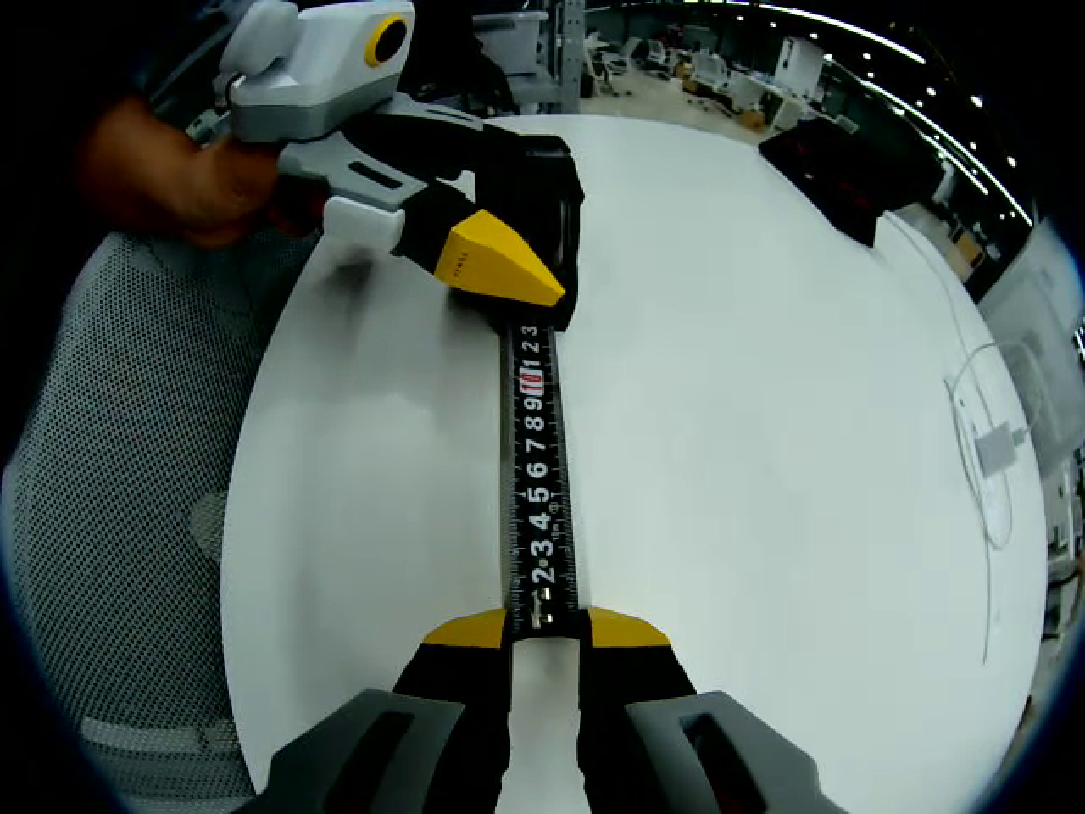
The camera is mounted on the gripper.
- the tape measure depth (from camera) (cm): 10.5
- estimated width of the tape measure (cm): 2.0
